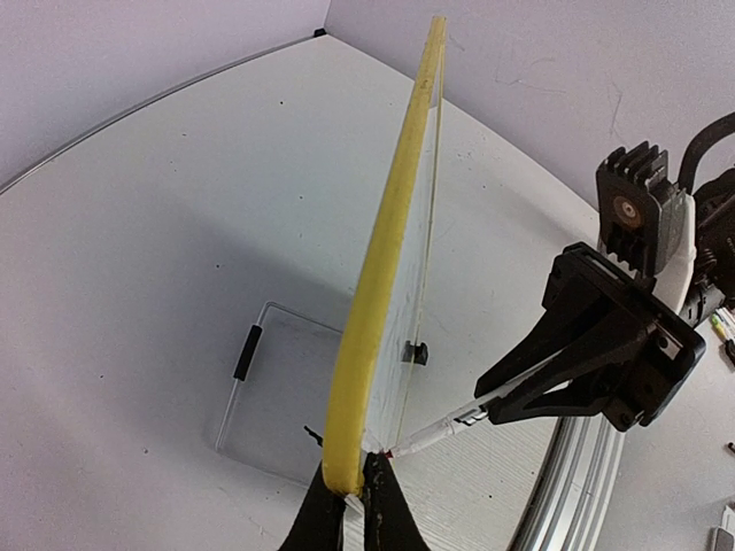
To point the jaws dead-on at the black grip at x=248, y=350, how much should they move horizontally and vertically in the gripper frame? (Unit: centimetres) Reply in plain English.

The sideways and vertical offset from the gripper's axis to the black grip at x=248, y=350 is 10 centimetres to the left and 13 centimetres down.

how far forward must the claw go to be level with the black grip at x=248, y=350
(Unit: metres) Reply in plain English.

Along the tool axis, the black grip at x=248, y=350 sits beyond the tool tip by 0.22 metres.

